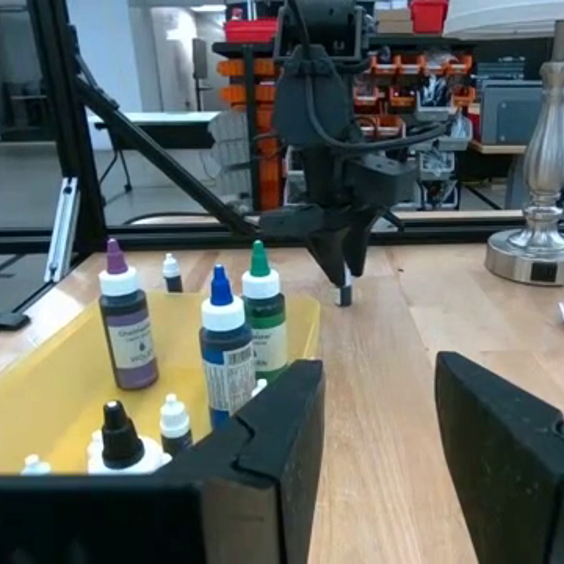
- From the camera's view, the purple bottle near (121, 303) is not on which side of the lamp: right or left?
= right
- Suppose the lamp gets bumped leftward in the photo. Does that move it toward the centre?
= yes
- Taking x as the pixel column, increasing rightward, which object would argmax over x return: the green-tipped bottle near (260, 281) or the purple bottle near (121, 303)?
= the green-tipped bottle
